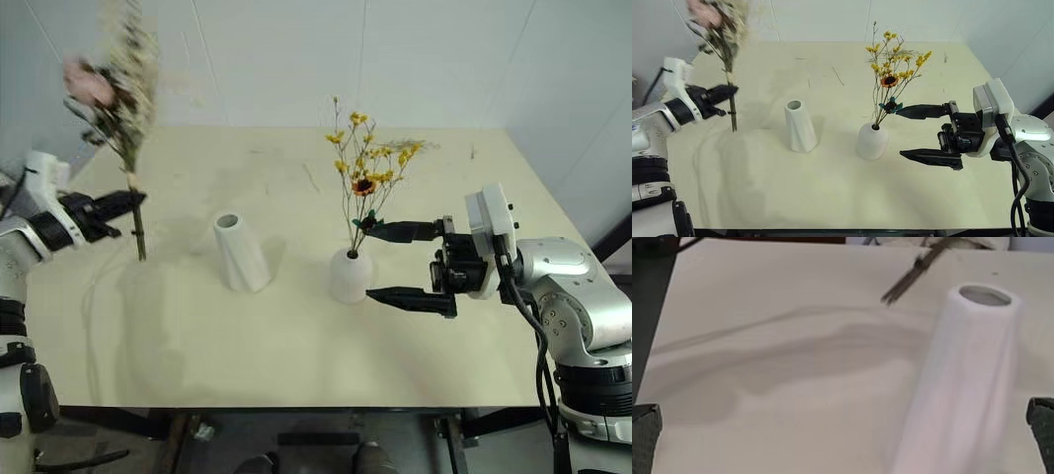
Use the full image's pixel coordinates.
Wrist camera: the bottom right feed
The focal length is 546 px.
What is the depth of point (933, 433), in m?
0.33
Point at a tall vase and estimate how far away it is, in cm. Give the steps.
Location: (959, 395)
Endpoints: (916, 388), (1007, 413)
Apparent span = √((1007 - 916)² + (413 - 388)²) = 94 px
True span ≈ 5.8 cm
Distance = focal length × true span / apparent span = 546 × 5.8 / 94 = 33.7 cm
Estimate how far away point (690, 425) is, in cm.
41.8
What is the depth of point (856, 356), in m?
0.52
